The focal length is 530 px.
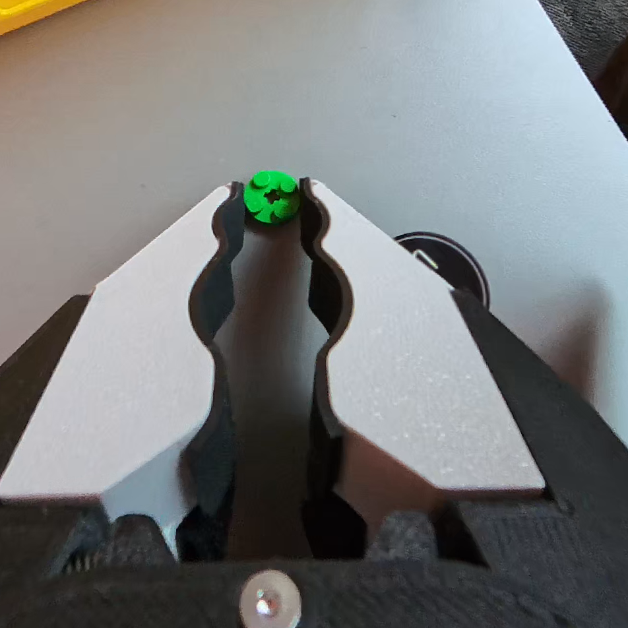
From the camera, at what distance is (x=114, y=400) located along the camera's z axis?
76 millimetres

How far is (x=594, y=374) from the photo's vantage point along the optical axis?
149mm

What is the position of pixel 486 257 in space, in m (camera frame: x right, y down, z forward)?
(0.048, -0.018, 0.152)

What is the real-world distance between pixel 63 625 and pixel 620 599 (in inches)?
2.16

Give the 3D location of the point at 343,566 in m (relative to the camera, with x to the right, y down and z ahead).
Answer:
(0.003, 0.024, 0.058)

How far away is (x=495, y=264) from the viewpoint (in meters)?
0.15

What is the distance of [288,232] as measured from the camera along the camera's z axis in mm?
150

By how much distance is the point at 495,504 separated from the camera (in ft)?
0.23

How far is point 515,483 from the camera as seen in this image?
70 millimetres

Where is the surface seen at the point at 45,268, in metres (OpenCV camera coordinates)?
(-0.076, -0.014, 0.145)

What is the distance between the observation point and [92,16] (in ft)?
0.52

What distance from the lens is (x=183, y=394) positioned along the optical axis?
78 millimetres

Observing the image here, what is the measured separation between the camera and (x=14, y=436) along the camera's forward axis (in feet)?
0.23
